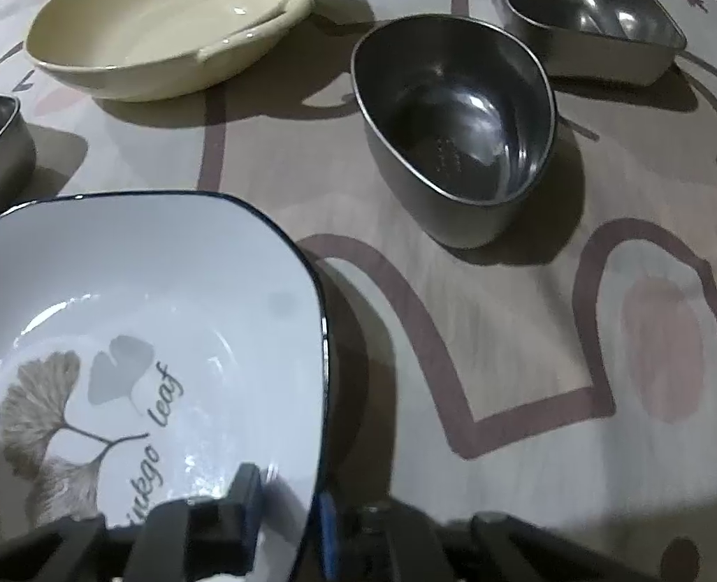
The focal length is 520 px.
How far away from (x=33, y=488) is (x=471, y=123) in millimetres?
251

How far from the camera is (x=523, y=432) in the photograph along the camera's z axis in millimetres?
174

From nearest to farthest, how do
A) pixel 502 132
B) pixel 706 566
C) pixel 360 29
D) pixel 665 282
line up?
pixel 706 566 < pixel 665 282 < pixel 502 132 < pixel 360 29

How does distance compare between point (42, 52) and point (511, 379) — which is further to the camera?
point (42, 52)

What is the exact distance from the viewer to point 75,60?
267mm

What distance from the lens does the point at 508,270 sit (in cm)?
20.4

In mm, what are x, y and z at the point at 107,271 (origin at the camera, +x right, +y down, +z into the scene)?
(-99, -10, 190)

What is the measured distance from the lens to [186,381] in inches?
7.16

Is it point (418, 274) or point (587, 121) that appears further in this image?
point (587, 121)

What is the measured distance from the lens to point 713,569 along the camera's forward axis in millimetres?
145

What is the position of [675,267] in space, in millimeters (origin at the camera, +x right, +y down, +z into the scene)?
(144, -16, 205)

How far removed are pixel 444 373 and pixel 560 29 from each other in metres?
0.172

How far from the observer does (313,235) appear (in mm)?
215

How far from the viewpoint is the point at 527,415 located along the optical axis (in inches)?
6.95

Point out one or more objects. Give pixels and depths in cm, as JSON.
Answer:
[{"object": "steel square pan", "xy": [583, 2], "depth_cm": 29.7}, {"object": "steel oval bowl", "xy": [458, 114], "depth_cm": 24.0}]

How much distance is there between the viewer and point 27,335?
0.193 m

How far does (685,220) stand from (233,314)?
0.212m

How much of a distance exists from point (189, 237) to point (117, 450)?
0.083m
